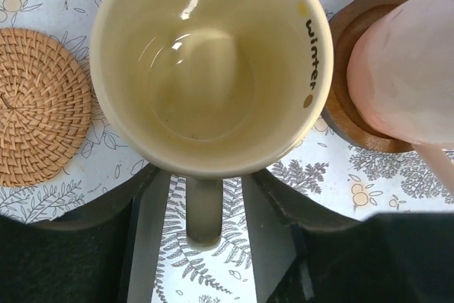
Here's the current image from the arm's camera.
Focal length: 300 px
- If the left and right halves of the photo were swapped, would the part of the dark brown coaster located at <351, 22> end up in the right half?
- no
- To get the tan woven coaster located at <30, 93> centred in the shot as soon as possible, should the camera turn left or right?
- left
